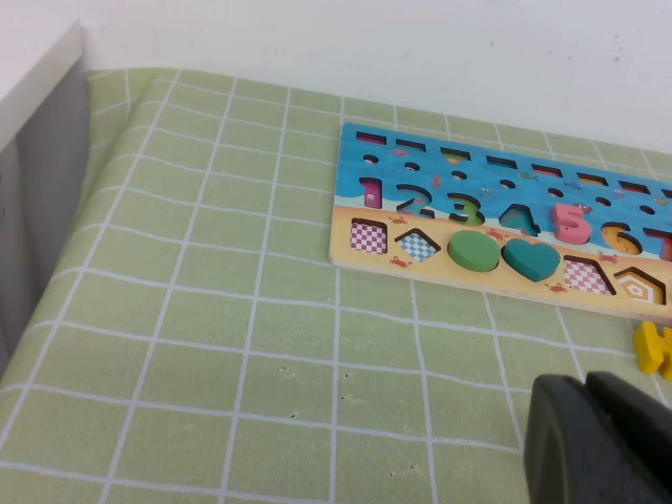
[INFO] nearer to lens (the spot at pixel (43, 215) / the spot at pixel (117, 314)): The spot at pixel (117, 314)
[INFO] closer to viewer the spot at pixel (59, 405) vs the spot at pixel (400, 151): The spot at pixel (59, 405)
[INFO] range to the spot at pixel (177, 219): 40.0 centimetres
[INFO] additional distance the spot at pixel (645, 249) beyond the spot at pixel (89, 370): 16.7 centimetres
